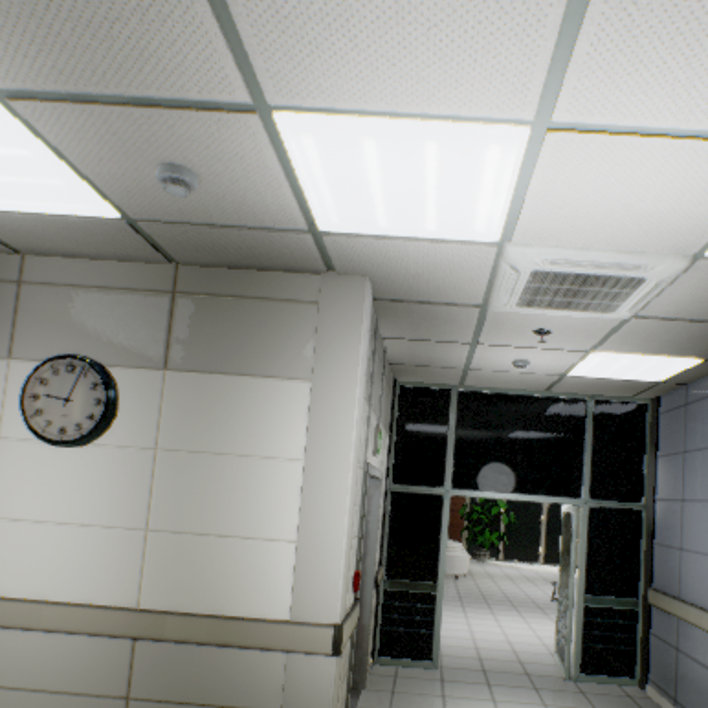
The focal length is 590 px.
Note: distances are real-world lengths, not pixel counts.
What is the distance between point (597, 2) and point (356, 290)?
2.28 m

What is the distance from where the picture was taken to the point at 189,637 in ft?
11.1

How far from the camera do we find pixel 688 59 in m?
1.80

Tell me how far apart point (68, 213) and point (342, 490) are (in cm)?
210

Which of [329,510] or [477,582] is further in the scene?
[477,582]

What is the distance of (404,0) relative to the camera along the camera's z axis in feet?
5.82

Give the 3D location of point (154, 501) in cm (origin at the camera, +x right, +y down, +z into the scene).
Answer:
(-121, 93, 366)

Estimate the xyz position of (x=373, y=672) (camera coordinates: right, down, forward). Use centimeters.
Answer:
(21, 347, 594)

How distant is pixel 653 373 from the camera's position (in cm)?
540

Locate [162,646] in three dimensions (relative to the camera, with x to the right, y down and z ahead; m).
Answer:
(-1.15, 1.77, 3.44)

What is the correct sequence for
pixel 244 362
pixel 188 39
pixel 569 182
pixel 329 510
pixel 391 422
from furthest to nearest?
pixel 391 422
pixel 244 362
pixel 329 510
pixel 569 182
pixel 188 39

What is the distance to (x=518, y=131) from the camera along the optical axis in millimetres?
2234

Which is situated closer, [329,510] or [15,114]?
[15,114]

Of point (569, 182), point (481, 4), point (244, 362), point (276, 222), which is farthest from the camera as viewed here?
point (244, 362)

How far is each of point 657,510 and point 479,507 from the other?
1219 centimetres

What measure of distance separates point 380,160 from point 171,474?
2.28 meters

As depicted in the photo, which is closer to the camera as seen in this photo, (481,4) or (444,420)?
(481,4)

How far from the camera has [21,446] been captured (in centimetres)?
385

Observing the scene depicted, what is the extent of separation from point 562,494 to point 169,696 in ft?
15.4

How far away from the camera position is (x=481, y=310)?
424 centimetres

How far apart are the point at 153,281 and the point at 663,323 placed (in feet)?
11.3

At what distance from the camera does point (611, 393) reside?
6492 mm

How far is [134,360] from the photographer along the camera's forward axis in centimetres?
390
